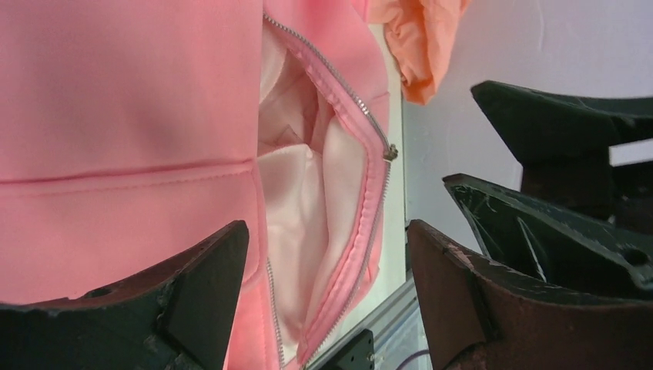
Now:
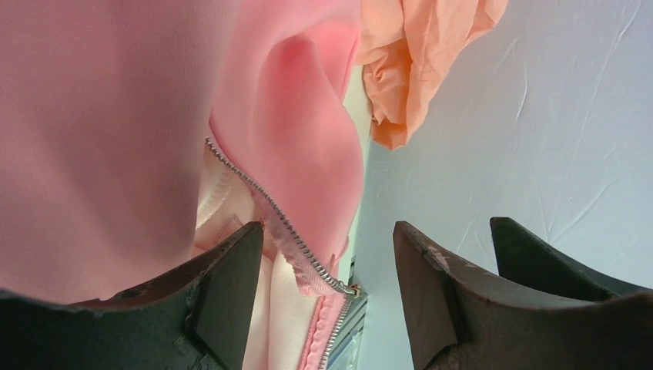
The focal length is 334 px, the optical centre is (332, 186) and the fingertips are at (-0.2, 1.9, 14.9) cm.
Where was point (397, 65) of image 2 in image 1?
[413, 19]
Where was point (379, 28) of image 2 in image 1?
out of view
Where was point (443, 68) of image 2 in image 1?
[454, 8]
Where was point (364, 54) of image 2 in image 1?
[380, 11]
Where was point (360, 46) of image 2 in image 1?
[373, 1]
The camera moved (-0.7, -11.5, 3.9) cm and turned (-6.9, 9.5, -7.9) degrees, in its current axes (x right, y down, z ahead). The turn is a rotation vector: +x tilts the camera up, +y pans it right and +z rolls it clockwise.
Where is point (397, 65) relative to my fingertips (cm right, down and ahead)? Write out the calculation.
In image 1: (413, 19)
Lens distortion: small
Corrected for the turn = (413, 19) rotated by (6.9, -9.5, 7.9) degrees = (385, -18)
Shift in y = -18 - 65 = -83 px
Pixels from centre = -18 - 186 = -204 px
Depth = (focal length × move down - pixels from centre × move ahead) / shift = (334 × (-11.5) - (-204) × 3.9) / (-83) = (-3841 - (-795.6)) / (-83) = -3045.4 / (-83) = 36.7 cm
Right of the camera = (x - centre x) × depth / focal length = (397 - 332) × 36.7 / 334 = 7.1 cm
Down from the camera = (y - centre y) × depth / focal length = (65 - 186) × 36.7 / 334 = -13.3 cm
From the fingertips = (right, down, depth) - fingertips = (7.1, -13.3, 36.7) - (-0.2, 1.9, 14.9) = (7.3, -15.2, 21.8) cm
Between the fingers? no
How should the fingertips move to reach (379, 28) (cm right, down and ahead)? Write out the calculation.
In image 1: out of view, so can't triangulate
Depth by eye ≈ 29.4 cm
Right of the camera = (x - centre x) × depth / focal length = (379 - 332) × 29.4 / 334 = 4.1 cm
Down from the camera = (y - centre y) × depth / focal length = (28 - 186) × 29.4 / 334 = -13.9 cm
From the fingertips = (right, down, depth) - fingertips = (4.1, -13.9, 29.4) - (-0.2, 1.9, 14.9) = (4.3, -15.8, 14.5) cm
Between the fingers? no
